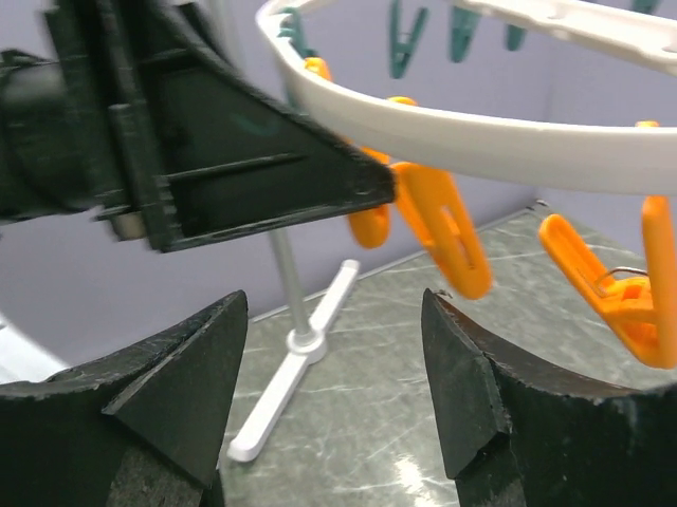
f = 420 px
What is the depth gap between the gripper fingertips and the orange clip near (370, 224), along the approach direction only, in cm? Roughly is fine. 3 cm in the pointing direction.
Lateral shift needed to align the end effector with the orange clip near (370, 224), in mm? About 14 mm right, I think.
